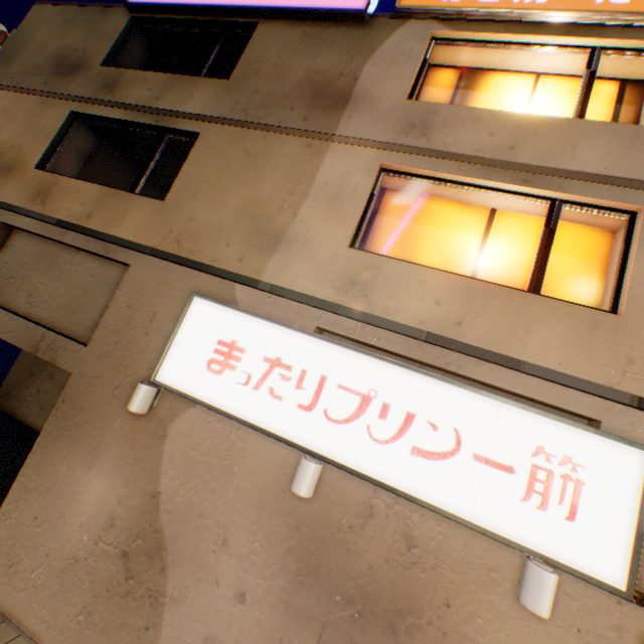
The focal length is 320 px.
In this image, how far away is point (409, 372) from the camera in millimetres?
4195

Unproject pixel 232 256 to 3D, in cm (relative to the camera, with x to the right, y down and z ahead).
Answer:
(-153, -113, 552)

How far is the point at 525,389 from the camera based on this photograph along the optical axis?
4.09 meters

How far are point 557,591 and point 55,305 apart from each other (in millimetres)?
8954

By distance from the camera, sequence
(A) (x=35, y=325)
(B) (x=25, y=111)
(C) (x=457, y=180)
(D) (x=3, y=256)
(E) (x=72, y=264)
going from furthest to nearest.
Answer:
(B) (x=25, y=111) → (D) (x=3, y=256) → (E) (x=72, y=264) → (A) (x=35, y=325) → (C) (x=457, y=180)

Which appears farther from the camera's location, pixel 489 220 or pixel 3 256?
pixel 3 256

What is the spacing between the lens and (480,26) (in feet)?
19.1

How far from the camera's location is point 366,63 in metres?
6.12

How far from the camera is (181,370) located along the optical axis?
15.9 feet

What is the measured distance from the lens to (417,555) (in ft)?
12.6

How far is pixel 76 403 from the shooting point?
534 cm

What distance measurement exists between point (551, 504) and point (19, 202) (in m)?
10.8

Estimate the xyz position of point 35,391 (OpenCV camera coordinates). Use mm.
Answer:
(-9759, 2384, 10977)

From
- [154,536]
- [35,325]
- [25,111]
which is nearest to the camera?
[154,536]

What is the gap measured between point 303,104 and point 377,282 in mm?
3974

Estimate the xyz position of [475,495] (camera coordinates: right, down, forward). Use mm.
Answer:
(1755, 1986, 3684)

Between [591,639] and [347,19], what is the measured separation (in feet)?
32.9

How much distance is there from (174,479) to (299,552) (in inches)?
80.3

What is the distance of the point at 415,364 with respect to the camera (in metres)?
4.71

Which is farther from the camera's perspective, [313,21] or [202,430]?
[313,21]

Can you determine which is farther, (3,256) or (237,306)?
(3,256)

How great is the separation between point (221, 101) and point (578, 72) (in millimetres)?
6710

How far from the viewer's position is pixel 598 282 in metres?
4.80
